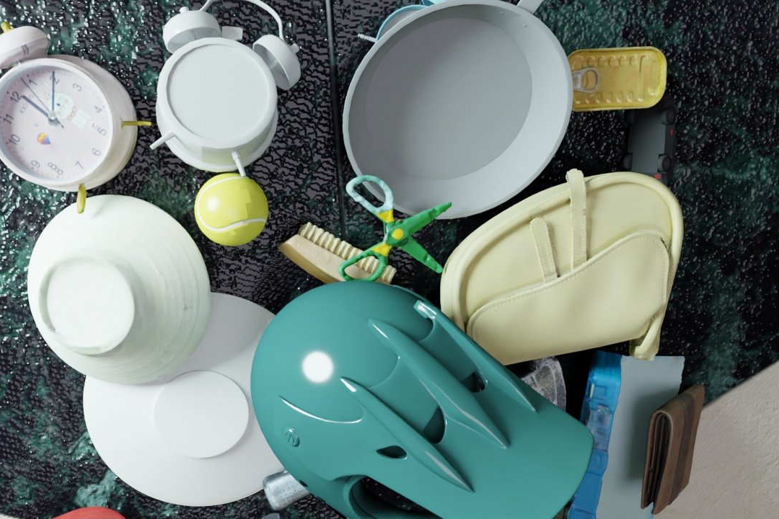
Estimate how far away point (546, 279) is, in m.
0.576
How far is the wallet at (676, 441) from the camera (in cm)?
70.9
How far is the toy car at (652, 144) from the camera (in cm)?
64.6
